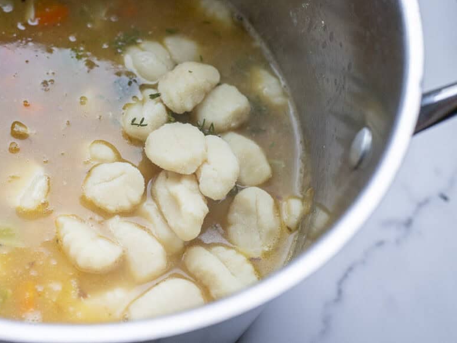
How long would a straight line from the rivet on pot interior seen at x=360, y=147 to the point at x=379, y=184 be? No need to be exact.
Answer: 0.05 meters
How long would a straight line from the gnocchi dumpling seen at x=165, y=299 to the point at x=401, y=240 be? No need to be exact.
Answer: 0.11 meters
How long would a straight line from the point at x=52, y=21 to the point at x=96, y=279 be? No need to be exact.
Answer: 0.13 meters
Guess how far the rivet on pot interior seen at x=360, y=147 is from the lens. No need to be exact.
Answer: 0.36 meters
